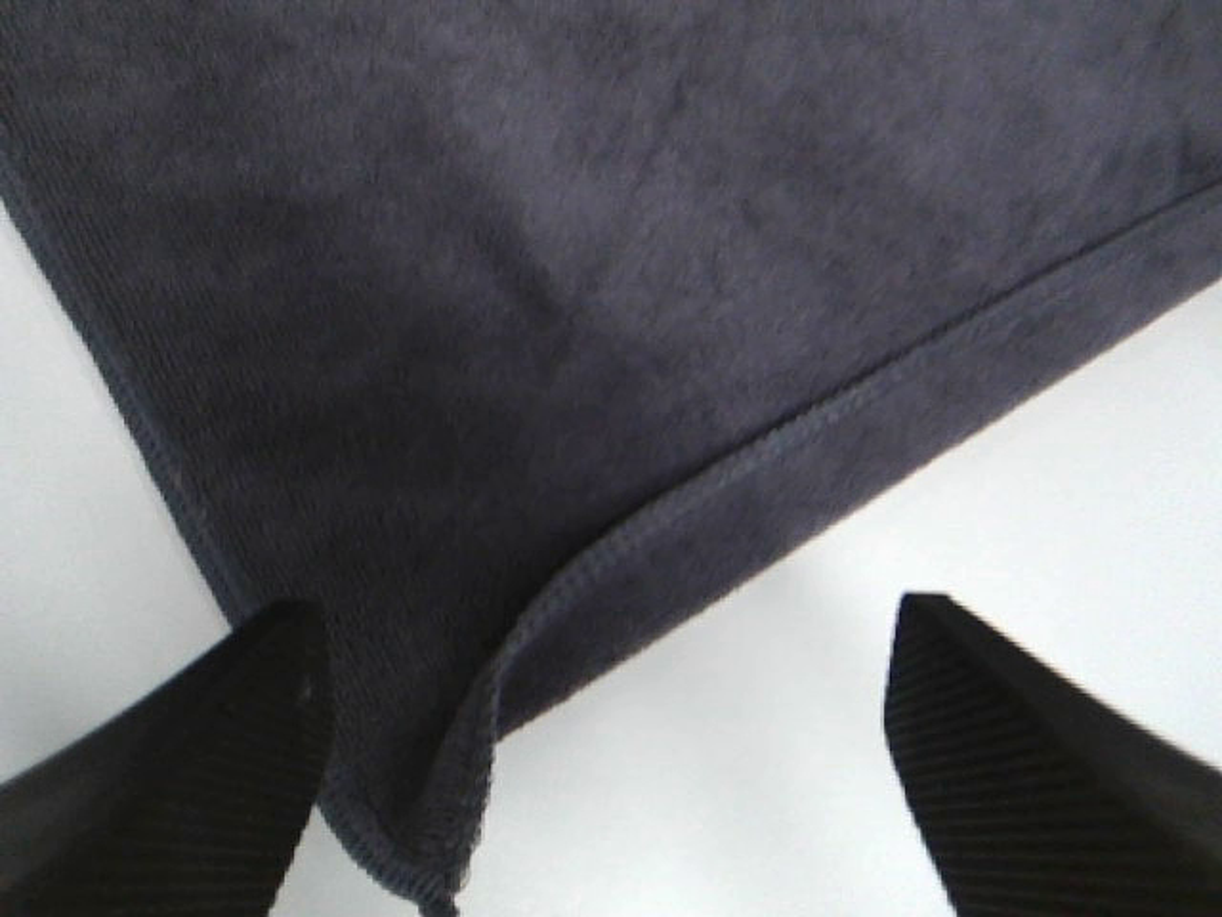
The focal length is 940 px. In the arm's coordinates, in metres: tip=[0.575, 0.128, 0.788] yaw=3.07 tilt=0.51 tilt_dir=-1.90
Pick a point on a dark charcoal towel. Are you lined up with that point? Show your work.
Dark charcoal towel: at (503, 319)
Spot straight below the gripper: (556, 622)
Offset right in the picture ~ -0.011 m
Offset up in the picture ~ 0.058 m
Picture right, in the arm's axes = (cos(yaw), sin(yaw)) = (cos(3.07), sin(3.07)) = (-0.997, 0.072)
Picture up, in the arm's axes = (-sin(yaw), cos(yaw)) = (-0.072, -0.997)
Move = offset right * picture right + offset up * picture up = -0.011 * (-0.997, 0.072) + 0.058 * (-0.072, -0.997) = (0.007, -0.059) m
Target = tip + move = (0.575, 0.128) + (0.007, -0.059) = (0.582, 0.069) m
Length of the move = sqrt(0.007**2 + (-0.059)**2) = 0.059 m
Lined up (within 0.02 m)? 0.059 >= 0.02, so no
